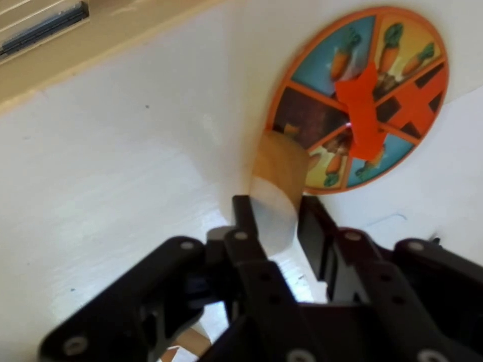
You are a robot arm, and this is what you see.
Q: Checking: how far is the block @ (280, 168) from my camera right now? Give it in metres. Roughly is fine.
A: 0.17 metres.
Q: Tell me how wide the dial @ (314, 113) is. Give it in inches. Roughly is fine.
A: 3 inches.
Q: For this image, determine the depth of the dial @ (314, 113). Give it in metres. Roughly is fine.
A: 0.18 metres.
